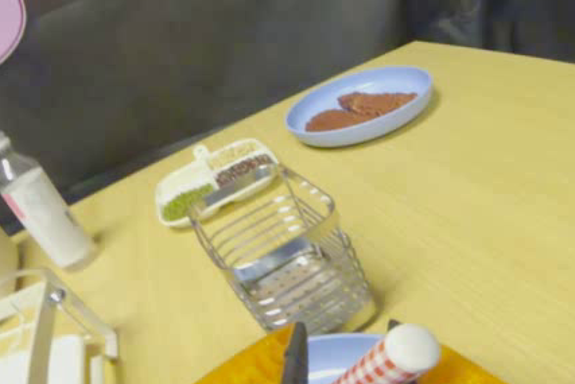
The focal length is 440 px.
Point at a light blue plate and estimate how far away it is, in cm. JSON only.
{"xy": [392, 77], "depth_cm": 63.5}
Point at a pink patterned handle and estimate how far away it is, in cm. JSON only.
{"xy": [399, 357], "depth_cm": 8.8}
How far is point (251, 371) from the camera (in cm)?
10.8
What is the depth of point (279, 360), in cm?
11.6
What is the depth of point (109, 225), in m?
0.545
